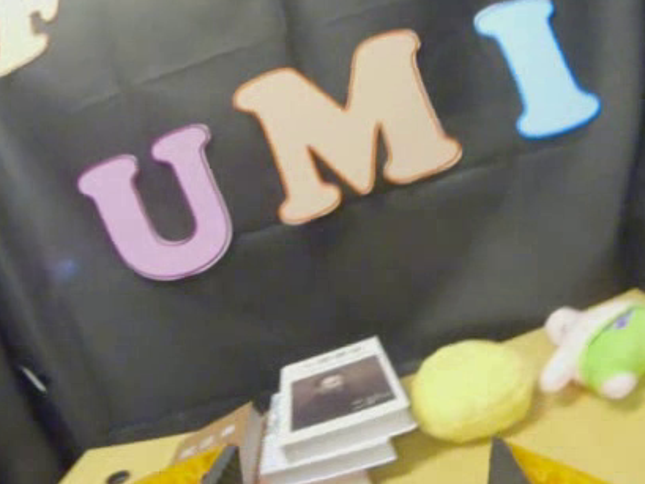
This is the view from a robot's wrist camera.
<question>What is the distance between the camera and the spot at pixel (207, 125) in cm?</question>
<answer>108.0 cm</answer>
<question>What is the depth value of the spot at pixel (218, 5) in cm?</question>
<answer>103.6 cm</answer>
<question>Find the distance between the spot at pixel (626, 122) and the camera. (in cm)</question>
<answer>96.0 cm</answer>
<question>Give the 3D distance separating the spot at pixel (626, 122) and the spot at pixel (5, 177). (in cm)</question>
<answer>147.4 cm</answer>
<question>I'd like the distance from the camera to the spot at pixel (243, 166). (in cm)</question>
<answer>109.3 cm</answer>
<question>What is the depth value of the spot at pixel (639, 158) in cm?</question>
<answer>98.2 cm</answer>
<question>Judging from the image, how far is the spot at pixel (395, 59) from the spot at pixel (639, 158) in cm?</question>
<answer>59.7 cm</answer>
